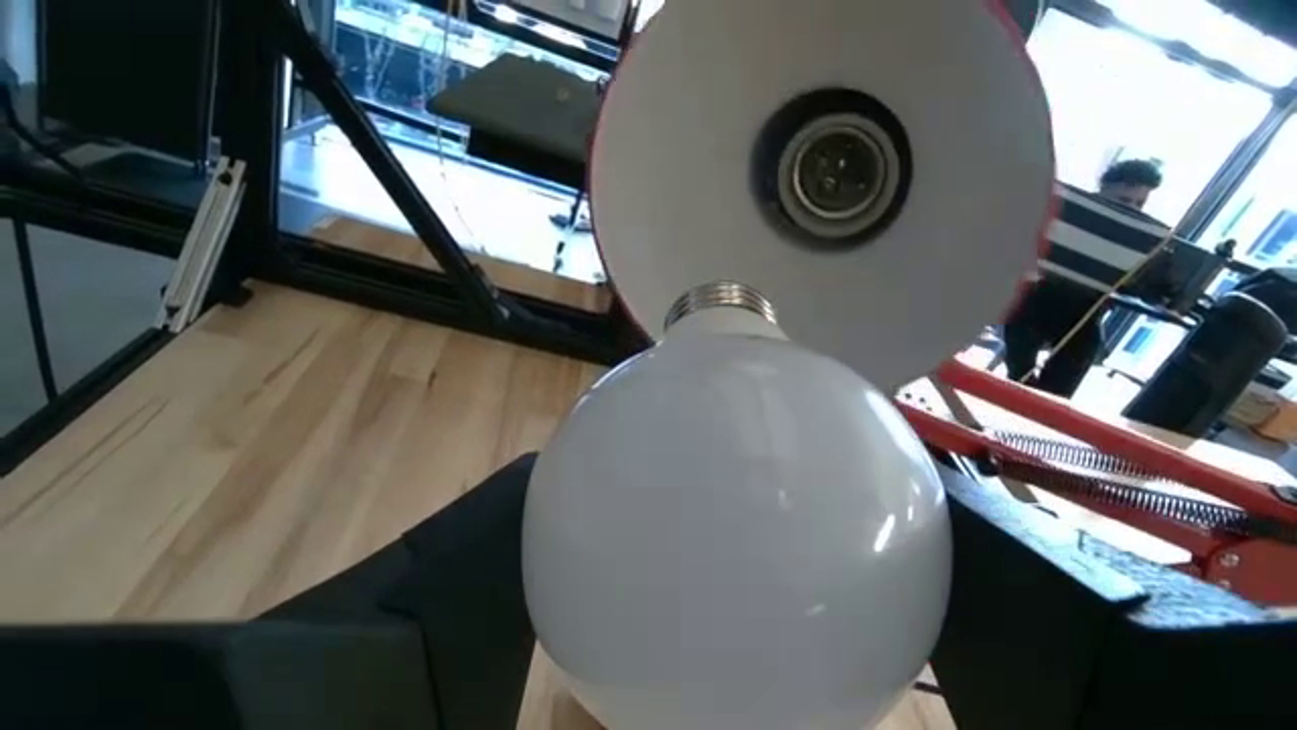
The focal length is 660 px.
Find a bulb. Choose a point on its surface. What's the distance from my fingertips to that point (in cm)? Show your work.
Where the fingertips would meet: at (722, 480), depth ~ 10.9 cm
Bulb: at (736, 524), depth ~ 6.9 cm
Ahead = object depth - fingertip depth = 6.9 - 10.9 = -4.0 cm
Right of the fingertips ~ -0.2 cm
Down from the fingertips ~ -0.2 cm
Distance = sqrt(ahead**2 + right**2 + down**2) = sqrt((-4.0)**2 + (-0.2)**2 + (-0.2)**2) = 4.0 cm
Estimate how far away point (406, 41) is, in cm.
303.9
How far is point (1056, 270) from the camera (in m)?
2.208
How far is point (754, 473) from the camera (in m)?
0.071
